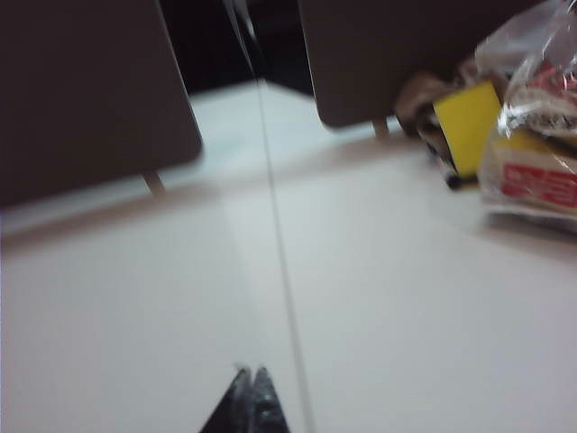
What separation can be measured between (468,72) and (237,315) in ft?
1.530

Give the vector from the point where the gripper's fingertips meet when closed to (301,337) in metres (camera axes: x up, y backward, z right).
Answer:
(-0.063, -0.239, 0.015)

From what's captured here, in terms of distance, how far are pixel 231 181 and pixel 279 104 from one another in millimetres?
483

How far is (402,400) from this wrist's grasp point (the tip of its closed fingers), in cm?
20.5

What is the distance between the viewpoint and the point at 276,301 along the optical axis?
1.253ft

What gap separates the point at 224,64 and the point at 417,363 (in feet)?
8.414

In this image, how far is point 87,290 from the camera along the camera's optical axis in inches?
18.93

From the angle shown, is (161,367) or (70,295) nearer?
(161,367)

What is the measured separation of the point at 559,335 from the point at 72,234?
25.12 inches

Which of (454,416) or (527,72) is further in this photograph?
(527,72)

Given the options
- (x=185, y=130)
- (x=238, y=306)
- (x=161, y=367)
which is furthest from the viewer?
(x=185, y=130)

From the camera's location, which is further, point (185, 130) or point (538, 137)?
point (185, 130)

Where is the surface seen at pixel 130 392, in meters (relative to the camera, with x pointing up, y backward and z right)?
(-0.142, -0.330, -0.131)

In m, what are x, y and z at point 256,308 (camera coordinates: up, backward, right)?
(-0.086, -0.381, -0.035)

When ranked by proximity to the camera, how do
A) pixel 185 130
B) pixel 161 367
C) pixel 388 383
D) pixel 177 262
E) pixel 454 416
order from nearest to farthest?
pixel 454 416, pixel 388 383, pixel 161 367, pixel 177 262, pixel 185 130

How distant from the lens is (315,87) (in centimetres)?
65.6

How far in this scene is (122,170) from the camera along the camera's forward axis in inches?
26.91

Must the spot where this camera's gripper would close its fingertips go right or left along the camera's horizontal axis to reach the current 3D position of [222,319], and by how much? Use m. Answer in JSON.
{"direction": "left", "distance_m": 0.057}

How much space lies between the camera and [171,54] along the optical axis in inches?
23.99

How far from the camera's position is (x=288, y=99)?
111.0cm

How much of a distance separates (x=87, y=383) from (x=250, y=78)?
8.306 ft

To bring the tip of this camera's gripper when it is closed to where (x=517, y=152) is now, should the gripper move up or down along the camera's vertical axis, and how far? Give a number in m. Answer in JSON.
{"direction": "up", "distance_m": 0.094}

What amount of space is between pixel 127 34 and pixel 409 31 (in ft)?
1.351

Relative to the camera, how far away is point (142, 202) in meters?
0.691

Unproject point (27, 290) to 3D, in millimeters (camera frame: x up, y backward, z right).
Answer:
(-93, -515, -333)

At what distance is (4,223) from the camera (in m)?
0.756

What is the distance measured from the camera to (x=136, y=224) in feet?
2.020
